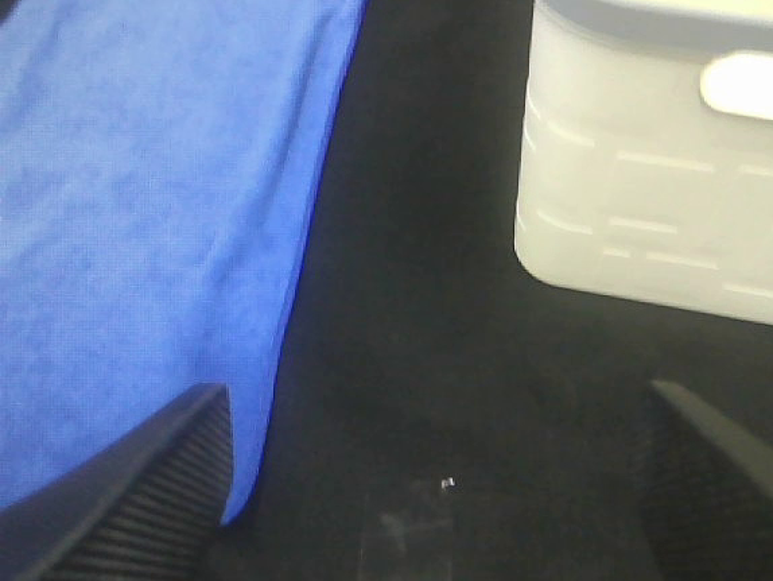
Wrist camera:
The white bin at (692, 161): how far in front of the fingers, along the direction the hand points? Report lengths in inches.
Around 8.9 in forward.
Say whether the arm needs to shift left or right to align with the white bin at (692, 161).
Right, judging by the image.
